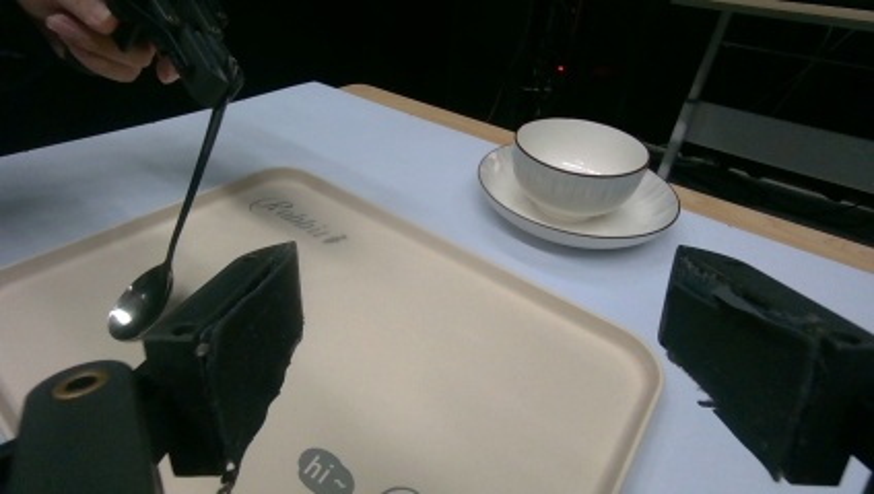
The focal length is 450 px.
Is the bowl's width under 40 mm?
=> no
Who is nearer to the camera, the bowl or the spoon handle?
=> the spoon handle
I want to know how far the tray is from the camera.
=> 258 mm
